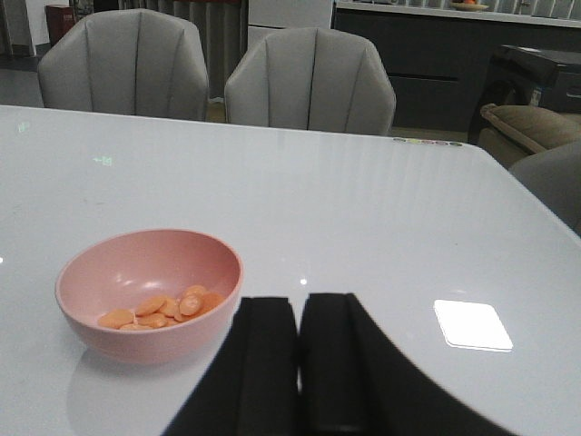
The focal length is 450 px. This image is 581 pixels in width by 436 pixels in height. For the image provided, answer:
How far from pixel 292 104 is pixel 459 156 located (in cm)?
59.2

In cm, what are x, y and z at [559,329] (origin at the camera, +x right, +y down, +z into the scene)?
(24.4, 10.9, 40.4)

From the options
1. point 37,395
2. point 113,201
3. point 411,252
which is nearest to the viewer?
point 37,395

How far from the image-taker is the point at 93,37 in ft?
4.19

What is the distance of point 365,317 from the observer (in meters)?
0.10

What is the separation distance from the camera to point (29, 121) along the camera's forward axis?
836 millimetres

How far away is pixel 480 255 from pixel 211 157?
16.87 inches

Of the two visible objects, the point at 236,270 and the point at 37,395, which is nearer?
the point at 37,395

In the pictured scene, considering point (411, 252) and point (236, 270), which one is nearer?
point (236, 270)

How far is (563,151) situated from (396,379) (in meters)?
0.75

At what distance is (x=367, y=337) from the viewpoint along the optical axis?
0.314 ft

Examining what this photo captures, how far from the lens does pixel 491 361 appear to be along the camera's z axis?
0.36 m

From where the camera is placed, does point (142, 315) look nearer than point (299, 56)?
Yes

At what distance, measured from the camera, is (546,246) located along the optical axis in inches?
21.19

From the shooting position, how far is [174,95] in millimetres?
1281

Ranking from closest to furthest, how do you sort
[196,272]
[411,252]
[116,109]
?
[196,272], [411,252], [116,109]

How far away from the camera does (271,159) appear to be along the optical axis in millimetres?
740

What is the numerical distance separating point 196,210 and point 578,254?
45.9 cm

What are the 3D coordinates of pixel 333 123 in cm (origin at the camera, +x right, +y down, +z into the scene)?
(12.9, -23.6, 126.8)

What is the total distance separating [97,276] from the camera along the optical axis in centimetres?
36.1

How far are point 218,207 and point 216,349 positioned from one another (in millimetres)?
247

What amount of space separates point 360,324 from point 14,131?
85.1cm

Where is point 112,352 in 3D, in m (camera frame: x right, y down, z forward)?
(-0.118, 0.097, 0.301)
